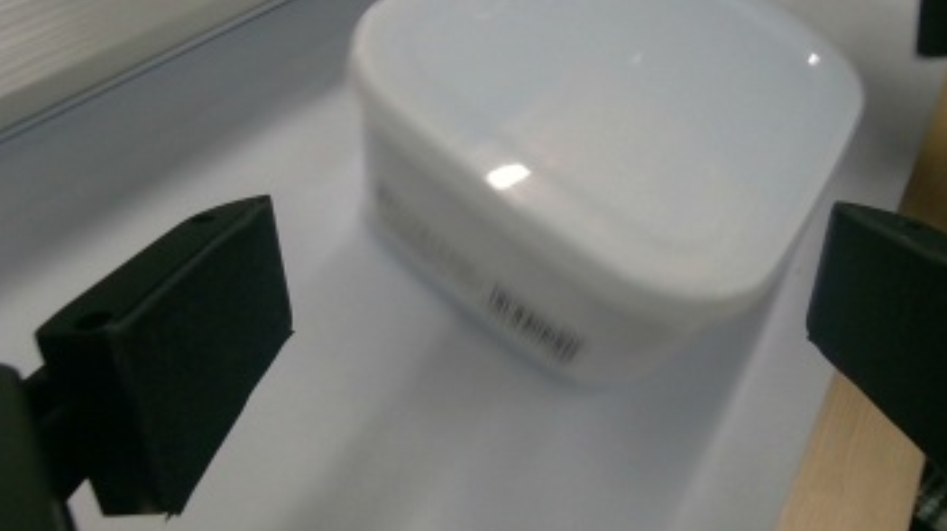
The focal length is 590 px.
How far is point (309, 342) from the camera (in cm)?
16.0
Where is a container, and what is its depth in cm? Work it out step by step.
Location: (610, 109)
Edges: (377, 5), (781, 262)
Span in the image = sqrt((781 - 377)^2 + (262 - 5)^2) = 479 px
True span: about 11.1 cm
Depth = focal length * true span / span in the image = 590 * 11.1 / 479 = 13.7 cm
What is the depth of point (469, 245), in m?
0.149
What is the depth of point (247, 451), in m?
0.141
